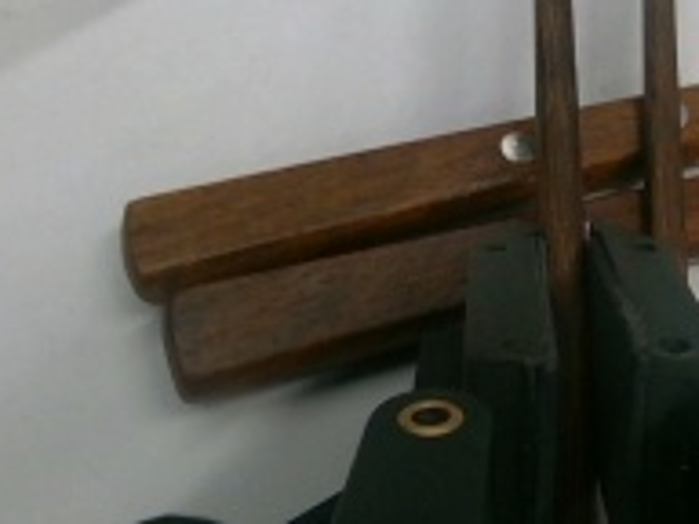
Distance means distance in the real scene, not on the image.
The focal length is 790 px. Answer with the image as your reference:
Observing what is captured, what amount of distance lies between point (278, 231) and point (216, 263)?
0.01 m

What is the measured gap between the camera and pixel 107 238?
135 mm

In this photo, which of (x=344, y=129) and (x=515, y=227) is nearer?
(x=515, y=227)

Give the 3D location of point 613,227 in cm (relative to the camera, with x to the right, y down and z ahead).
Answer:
(3.3, -0.4, 9.6)

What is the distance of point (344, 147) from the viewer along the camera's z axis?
13.9 centimetres

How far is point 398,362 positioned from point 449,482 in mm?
61

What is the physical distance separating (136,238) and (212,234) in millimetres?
11

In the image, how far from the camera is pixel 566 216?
10.1 cm

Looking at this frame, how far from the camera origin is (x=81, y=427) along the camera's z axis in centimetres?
12.2

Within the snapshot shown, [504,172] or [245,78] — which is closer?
[504,172]

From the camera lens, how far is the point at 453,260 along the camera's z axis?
4.56 inches

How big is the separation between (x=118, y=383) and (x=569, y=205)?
71 mm

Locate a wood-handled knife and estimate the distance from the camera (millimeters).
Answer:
[449,176], 123 millimeters

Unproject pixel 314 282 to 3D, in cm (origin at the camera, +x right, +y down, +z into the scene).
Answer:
(-0.5, 0.3, 11.7)

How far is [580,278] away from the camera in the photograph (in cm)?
9.6

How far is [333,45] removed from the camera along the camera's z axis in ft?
0.49

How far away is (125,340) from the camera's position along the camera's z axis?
0.13 meters
